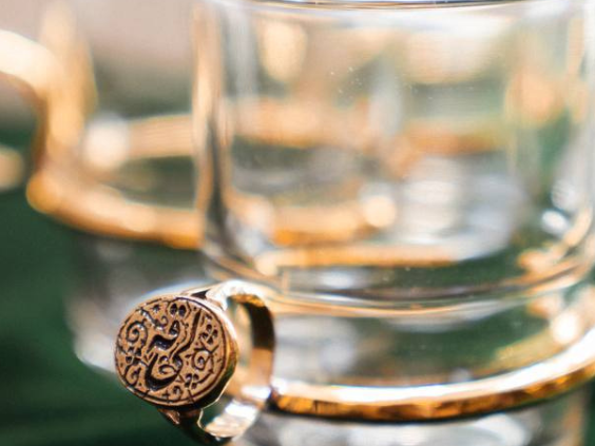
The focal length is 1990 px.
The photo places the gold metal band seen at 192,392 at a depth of 11.6 in.
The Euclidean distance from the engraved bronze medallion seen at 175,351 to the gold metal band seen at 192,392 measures 0.3 in.
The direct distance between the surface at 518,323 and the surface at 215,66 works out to 2.5 in.
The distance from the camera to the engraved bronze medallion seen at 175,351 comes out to 11.7 in.
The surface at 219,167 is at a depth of 12.9 in.
